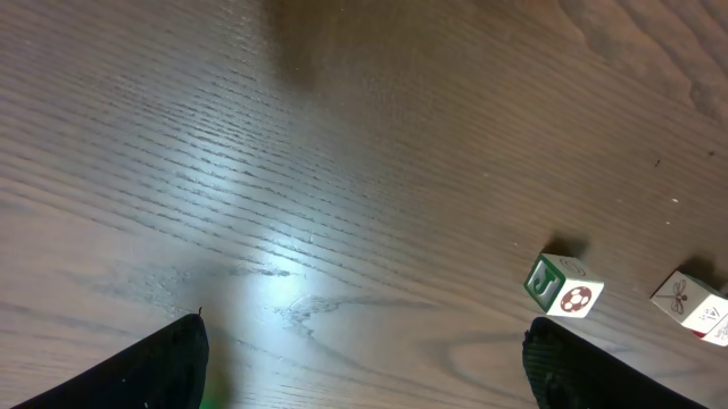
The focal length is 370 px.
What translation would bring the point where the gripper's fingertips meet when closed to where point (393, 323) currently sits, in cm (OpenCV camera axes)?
(1.9, 4.9, 16.3)

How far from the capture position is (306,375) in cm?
26.8

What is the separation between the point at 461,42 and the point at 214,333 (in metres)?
0.226

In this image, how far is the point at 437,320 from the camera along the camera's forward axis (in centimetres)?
26.4

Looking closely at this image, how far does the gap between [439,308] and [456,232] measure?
6.2 centimetres

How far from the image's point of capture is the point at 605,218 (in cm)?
24.7

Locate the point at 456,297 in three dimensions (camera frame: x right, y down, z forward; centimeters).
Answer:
(6.3, 6.4, 25.7)

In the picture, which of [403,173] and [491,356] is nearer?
[403,173]

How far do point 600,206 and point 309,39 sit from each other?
20.8 centimetres

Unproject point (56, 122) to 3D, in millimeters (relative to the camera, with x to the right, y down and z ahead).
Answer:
(-144, -39, 169)

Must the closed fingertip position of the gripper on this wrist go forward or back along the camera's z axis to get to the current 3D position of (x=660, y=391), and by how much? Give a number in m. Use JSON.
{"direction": "back", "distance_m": 0.036}

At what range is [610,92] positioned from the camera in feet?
0.679

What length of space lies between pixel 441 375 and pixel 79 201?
0.269 m

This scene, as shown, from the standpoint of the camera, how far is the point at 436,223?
0.227 meters

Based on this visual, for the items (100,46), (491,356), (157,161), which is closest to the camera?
(100,46)

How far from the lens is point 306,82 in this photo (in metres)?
0.179

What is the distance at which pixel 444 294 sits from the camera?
0.832ft

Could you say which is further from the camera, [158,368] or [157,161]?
[157,161]

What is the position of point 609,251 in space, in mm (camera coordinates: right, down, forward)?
(173, 33, 261)

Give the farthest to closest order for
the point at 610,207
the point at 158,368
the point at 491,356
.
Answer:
1. the point at 491,356
2. the point at 610,207
3. the point at 158,368

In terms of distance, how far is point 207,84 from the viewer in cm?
17.2

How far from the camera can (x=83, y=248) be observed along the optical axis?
0.650 ft

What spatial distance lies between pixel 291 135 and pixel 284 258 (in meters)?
0.075

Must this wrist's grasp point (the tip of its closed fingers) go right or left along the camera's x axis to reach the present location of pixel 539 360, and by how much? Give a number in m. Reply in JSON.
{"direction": "right", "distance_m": 0.042}

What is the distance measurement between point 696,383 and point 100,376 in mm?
492

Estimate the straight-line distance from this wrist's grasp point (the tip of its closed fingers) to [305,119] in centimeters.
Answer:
12.4

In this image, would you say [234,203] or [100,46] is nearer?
[100,46]
